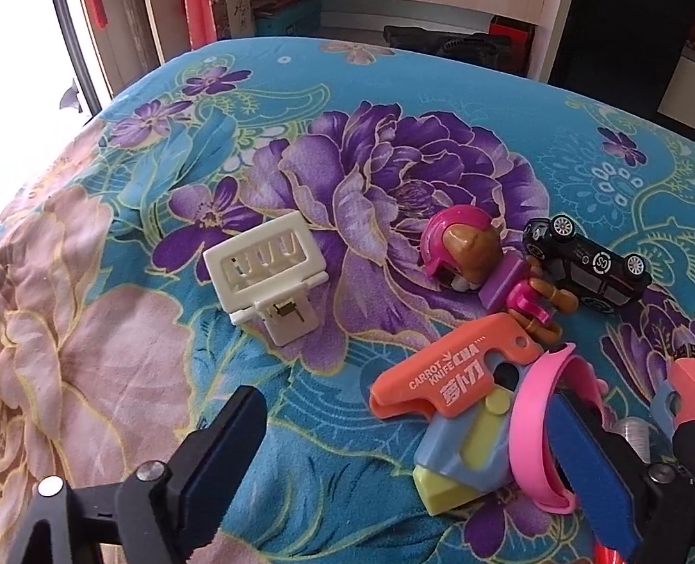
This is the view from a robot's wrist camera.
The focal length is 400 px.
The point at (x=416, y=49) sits 101 cm from the camera.
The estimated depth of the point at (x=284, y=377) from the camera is 17 cm.
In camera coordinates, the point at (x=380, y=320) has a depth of 18 cm.
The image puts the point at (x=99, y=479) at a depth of 14 cm.
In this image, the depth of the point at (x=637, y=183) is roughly 22 cm.
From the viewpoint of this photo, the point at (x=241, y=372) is 17 cm away.
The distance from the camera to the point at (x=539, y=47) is 83 cm.
